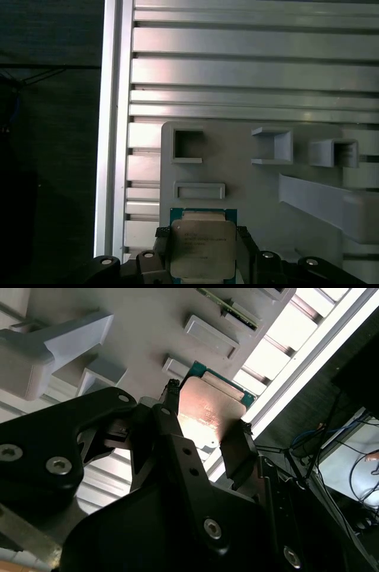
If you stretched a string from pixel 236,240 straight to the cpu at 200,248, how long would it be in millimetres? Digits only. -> 23
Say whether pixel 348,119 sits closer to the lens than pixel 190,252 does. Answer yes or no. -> No
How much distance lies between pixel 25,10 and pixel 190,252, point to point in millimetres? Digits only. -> 1493
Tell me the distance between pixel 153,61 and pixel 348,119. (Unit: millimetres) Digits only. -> 251
